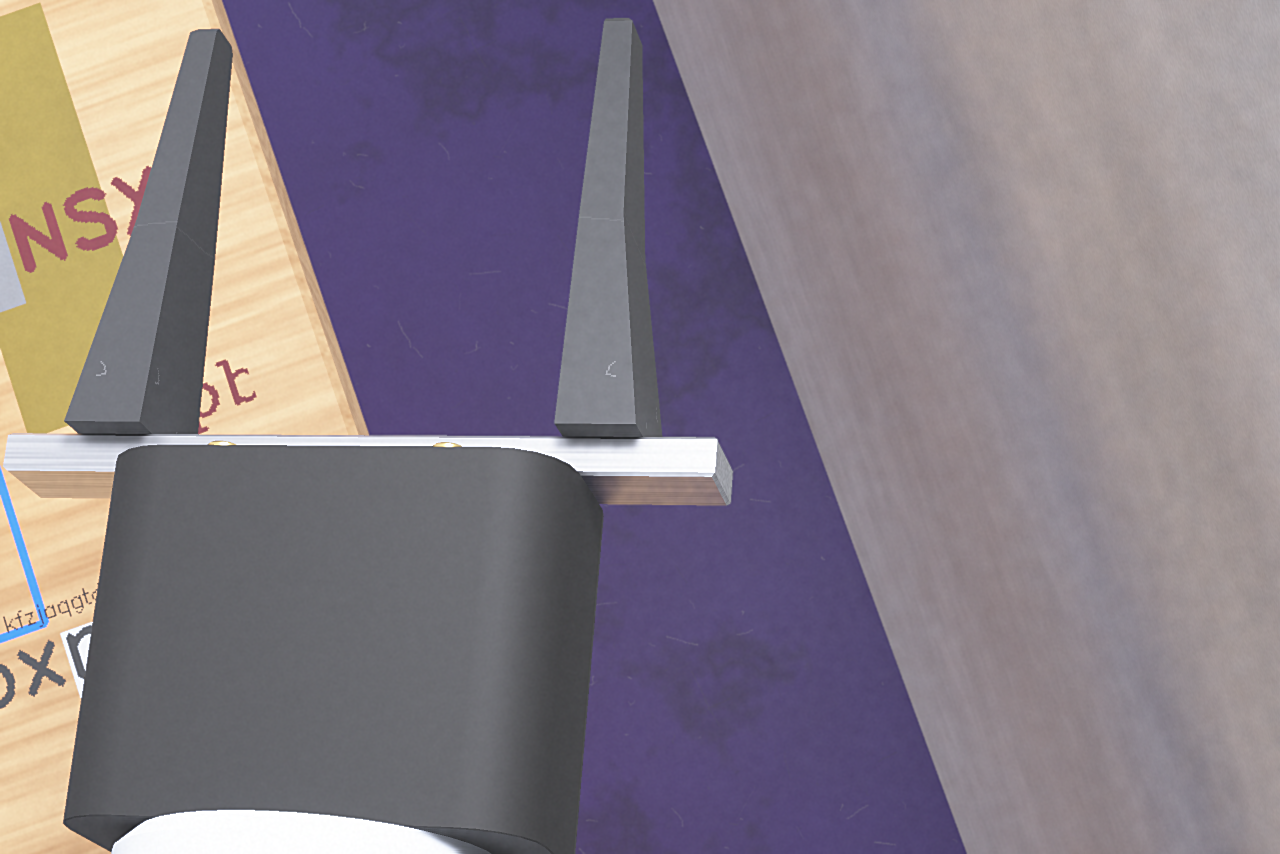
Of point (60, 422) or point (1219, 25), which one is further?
point (60, 422)

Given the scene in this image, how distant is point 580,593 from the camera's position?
398 mm

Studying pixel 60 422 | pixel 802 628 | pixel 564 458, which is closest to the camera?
pixel 564 458

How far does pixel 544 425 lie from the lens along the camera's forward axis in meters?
1.379

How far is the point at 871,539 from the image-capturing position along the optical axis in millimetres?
1237

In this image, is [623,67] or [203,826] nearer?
[203,826]

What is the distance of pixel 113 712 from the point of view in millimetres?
386

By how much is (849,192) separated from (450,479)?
47.2cm

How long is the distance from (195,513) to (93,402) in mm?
30

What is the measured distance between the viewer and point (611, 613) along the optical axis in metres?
1.362

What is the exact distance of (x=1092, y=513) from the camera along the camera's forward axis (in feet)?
1.974

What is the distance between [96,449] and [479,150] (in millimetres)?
999

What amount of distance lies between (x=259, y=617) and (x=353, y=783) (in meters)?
0.028

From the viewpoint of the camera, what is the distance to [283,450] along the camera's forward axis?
0.395 m

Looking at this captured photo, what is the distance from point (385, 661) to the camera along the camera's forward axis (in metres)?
0.381

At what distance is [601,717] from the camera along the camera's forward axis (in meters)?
1.354

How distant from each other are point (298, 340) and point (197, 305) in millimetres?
192

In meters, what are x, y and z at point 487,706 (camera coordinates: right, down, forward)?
(-0.021, 0.038, 0.376)

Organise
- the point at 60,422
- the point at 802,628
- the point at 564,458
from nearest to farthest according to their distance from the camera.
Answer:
the point at 564,458 → the point at 60,422 → the point at 802,628

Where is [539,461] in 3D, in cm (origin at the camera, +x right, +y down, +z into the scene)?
(-1.4, 0.5, 38.9)

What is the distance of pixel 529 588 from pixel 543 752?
23mm

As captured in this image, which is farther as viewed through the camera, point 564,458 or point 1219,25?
point 564,458

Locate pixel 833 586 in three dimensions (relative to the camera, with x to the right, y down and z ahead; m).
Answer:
(0.095, 0.079, 1.359)
